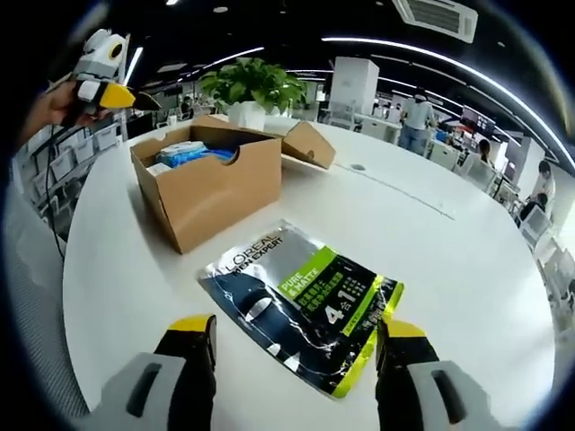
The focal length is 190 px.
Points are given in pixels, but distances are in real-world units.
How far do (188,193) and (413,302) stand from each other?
0.236 m

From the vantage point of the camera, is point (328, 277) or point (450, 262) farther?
point (450, 262)

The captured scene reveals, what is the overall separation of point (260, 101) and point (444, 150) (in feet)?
9.429

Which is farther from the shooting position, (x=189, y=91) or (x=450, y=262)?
(x=189, y=91)

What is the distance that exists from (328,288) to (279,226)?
0.094 metres

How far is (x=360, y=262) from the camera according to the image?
0.186 meters

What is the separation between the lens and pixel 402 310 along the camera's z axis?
144 millimetres

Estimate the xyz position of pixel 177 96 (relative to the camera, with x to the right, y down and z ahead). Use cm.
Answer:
(-368.8, -417.2, 390.1)

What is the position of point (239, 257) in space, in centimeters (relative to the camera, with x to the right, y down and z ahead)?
(-5.6, 2.6, 18.0)

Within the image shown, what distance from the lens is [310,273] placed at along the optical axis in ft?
0.559

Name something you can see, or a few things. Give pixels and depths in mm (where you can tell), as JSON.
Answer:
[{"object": "round white table", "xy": [466, 261]}, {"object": "potted green plant", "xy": [252, 89], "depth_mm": 474}, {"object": "brown cardboard shoe box", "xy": [211, 183], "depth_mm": 168}]

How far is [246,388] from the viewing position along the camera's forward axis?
9.0 centimetres

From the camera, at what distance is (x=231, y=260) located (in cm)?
17.6

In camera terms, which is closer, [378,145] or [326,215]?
[326,215]

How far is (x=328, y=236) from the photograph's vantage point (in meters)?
0.214

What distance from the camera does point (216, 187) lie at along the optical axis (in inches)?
6.87

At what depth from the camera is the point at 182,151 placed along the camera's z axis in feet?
0.865

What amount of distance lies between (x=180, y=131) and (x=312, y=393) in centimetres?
48.8
